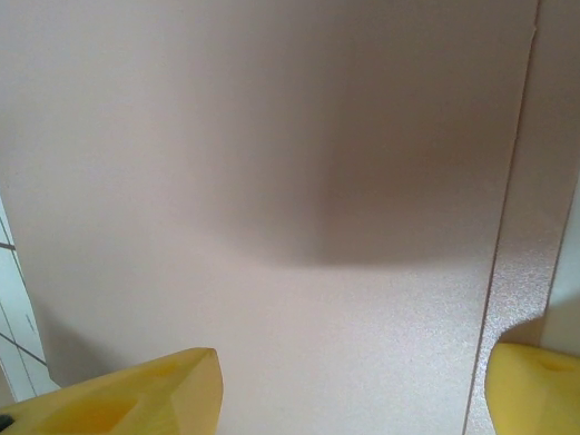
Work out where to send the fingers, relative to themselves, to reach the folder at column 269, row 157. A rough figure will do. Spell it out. Left twenty-two millimetres, up thirty-three millimetres, forward thirty-eight millimetres.
